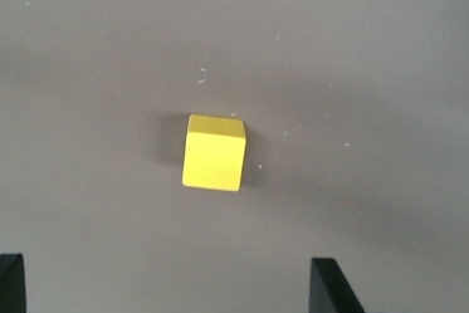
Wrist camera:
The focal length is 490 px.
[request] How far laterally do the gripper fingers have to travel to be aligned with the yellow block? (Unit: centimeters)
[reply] For the yellow block: 2.3cm to the right.
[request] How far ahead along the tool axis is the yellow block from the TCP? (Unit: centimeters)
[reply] Around 23.9cm to go.
